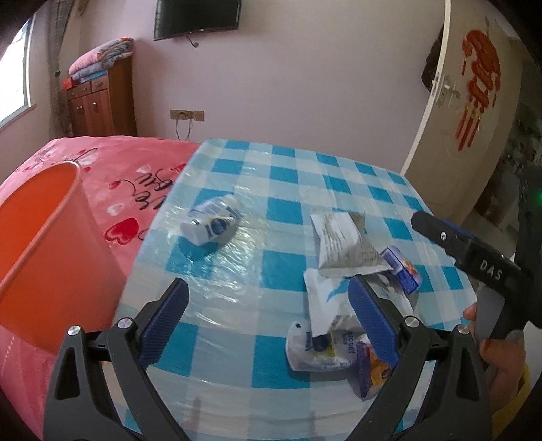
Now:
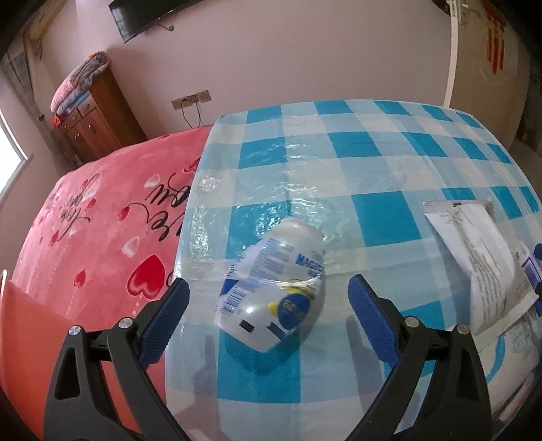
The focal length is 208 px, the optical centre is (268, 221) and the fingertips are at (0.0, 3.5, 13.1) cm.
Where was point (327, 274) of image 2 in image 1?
[241, 225]
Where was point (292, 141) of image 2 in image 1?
[247, 165]
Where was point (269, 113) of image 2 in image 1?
[241, 145]
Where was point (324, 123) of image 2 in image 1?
[271, 159]
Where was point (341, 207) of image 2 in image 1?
[260, 200]
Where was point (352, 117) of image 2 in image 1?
[293, 159]
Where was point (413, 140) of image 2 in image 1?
[328, 180]
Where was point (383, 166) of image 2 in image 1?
[296, 188]
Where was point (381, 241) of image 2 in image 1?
[276, 219]
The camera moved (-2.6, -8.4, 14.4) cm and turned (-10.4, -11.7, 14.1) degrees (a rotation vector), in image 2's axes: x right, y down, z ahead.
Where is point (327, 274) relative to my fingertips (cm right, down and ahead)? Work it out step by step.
Match in image 1: (241, 225)
Lens distortion: small
Without the rotation = (241, 225) rotated by (10.4, 11.7, -14.1) degrees = (280, 189)
Disparity in y = 189 - 274 = -85 px
Pixels from centre = 189 - 221 = -32 px
Depth = (focal length * move down - pixels from centre * move ahead) / disparity = (208 * (-8.4) - (-32) * 14.4) / (-85) = (-1747.2 - (-460.8)) / (-85) = -1286.4 / (-85) = 15.1 cm
Right of the camera: about 4.6 cm
Down from the camera: about 4.1 cm
From the fingertips = (right, down, depth) - fingertips = (4.6, 4.1, 15.1) - (0.0, 3.5, 13.1) = (4.6, 0.6, 2.0) cm
Between the fingers? no
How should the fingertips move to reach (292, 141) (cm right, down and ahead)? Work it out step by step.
Match in image 1: (247, 165)
Lens distortion: too large to triangulate
Estimated depth: about 24.5 cm
Right of the camera: about 3.1 cm
Down from the camera: about -10.0 cm
From the fingertips = (right, down, depth) - fingertips = (3.1, -10.0, 24.5) - (0.0, 3.5, 13.1) = (3.1, -13.5, 11.4) cm
Between the fingers? no
